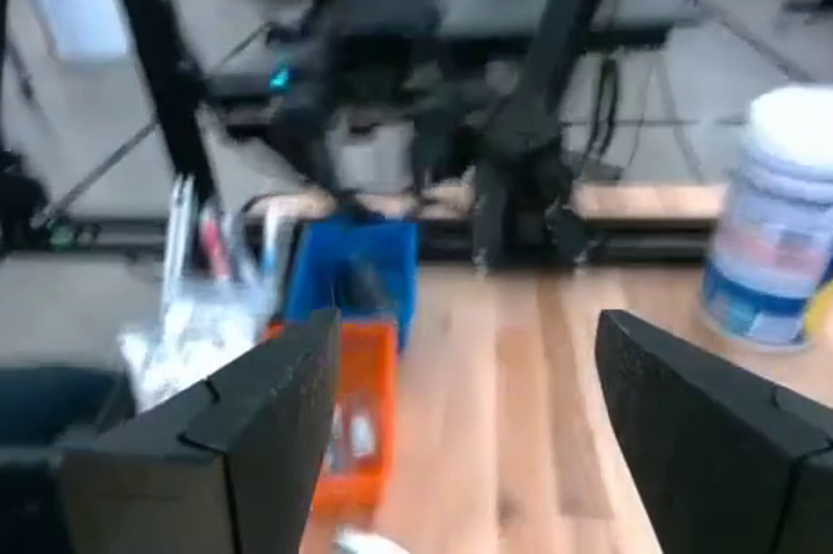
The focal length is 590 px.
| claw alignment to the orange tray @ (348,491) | left by 2.2 inches, down by 9.8 inches |
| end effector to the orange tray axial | 8.4 inches |
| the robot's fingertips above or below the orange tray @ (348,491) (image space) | above |
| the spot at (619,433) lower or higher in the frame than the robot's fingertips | lower |
